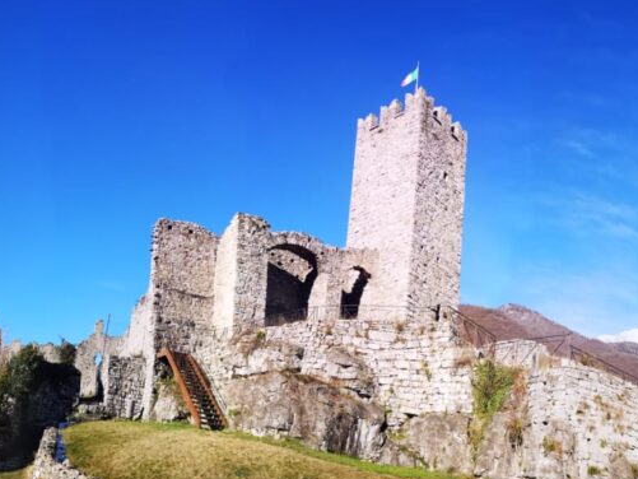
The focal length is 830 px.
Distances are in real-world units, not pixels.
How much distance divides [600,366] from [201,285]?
53.3 ft

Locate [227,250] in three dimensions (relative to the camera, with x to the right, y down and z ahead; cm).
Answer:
(-372, 45, 3410)

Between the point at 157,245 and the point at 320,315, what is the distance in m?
7.45

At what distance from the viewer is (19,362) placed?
3179cm

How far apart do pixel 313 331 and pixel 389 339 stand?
2.83 metres

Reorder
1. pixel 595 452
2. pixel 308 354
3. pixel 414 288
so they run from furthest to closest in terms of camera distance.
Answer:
pixel 414 288 > pixel 308 354 > pixel 595 452

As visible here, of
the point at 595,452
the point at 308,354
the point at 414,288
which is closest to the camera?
the point at 595,452

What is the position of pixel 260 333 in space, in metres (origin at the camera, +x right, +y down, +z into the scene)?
(-2.15, 3.47, 30.88)

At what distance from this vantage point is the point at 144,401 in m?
31.6

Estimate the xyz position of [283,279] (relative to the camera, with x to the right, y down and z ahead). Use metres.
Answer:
(-1.56, 1.78, 36.93)

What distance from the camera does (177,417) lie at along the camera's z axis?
95.9 feet

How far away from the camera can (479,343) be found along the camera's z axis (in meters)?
28.9

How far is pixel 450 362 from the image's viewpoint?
26.2 m

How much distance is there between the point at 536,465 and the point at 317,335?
30.1 ft

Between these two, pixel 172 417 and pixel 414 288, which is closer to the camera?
pixel 172 417

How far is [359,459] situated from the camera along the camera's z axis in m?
24.9

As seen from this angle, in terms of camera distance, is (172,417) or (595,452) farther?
(172,417)

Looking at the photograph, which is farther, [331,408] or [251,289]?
[251,289]

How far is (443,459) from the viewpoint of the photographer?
24.5 meters

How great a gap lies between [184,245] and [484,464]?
16001 mm

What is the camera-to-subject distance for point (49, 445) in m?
24.9

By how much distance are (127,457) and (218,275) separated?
12359 mm

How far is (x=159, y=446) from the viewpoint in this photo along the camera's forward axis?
928 inches
